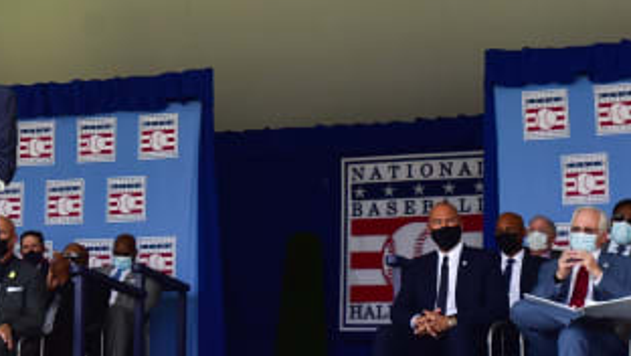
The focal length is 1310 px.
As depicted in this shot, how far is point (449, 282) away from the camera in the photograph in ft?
18.2

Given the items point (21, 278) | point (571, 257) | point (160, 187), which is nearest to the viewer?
point (571, 257)

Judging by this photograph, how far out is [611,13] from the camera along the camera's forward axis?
7.44 m

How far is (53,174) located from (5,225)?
32.3 inches

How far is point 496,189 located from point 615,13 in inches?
55.3

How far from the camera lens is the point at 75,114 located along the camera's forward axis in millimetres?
7481

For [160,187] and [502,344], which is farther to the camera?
[160,187]

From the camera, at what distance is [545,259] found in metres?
5.77

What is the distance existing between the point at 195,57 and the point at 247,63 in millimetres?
329

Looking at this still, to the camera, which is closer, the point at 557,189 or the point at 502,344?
the point at 502,344

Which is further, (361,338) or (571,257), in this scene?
(361,338)

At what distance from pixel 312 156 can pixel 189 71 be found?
1.01 meters

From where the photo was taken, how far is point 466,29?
775 centimetres

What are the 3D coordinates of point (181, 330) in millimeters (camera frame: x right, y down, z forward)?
(-699, 794, 6785)

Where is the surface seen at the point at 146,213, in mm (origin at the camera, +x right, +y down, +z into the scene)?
(-932, 195, 7210)

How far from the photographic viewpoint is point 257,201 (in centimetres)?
791

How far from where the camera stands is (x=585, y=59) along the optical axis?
21.9 ft

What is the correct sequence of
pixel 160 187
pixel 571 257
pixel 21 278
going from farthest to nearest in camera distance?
pixel 160 187 → pixel 21 278 → pixel 571 257

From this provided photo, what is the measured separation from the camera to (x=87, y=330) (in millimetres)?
6122

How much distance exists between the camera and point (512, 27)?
300 inches

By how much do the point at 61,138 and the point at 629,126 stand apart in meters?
3.15

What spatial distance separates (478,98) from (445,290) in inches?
95.7

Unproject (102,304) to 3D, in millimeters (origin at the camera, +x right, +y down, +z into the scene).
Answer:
(-1015, 601, 6195)
